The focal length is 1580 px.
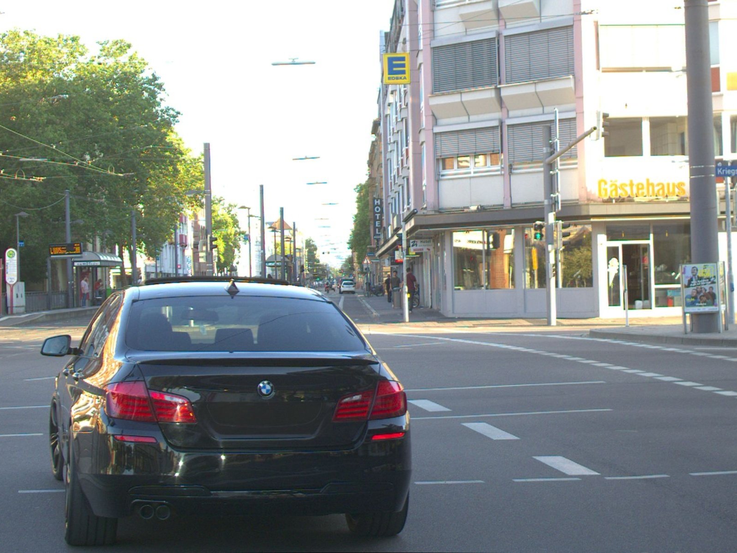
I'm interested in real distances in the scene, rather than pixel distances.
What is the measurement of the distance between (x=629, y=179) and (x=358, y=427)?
146 ft

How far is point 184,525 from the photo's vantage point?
25.4ft

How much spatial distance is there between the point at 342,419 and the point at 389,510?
0.53m

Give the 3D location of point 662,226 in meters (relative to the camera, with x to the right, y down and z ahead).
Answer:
(11.09, -1.89, 59.58)

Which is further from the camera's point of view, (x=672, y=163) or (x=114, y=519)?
(x=672, y=163)

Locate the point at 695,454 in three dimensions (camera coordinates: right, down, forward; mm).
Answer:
(2711, 1464, 13111)

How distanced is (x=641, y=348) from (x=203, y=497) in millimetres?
19960

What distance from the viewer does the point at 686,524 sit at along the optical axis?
964cm

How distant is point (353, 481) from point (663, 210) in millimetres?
44832

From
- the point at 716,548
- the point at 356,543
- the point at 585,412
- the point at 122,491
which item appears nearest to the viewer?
the point at 122,491

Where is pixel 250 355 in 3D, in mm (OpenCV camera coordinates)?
(-574, 385, 7711)

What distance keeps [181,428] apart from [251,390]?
39 centimetres

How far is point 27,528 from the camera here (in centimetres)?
941

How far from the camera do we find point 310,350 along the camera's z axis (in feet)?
25.3

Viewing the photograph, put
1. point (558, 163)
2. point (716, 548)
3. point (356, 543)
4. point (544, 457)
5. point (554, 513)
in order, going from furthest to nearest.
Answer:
point (558, 163)
point (544, 457)
point (554, 513)
point (716, 548)
point (356, 543)

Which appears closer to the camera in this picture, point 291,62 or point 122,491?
point 122,491

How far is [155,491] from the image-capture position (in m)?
7.47

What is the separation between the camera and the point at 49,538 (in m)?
8.97

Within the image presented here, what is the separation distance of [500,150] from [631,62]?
555cm

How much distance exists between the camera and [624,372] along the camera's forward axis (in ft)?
71.7

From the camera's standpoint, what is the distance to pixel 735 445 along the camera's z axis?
45.0ft

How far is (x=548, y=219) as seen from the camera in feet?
174
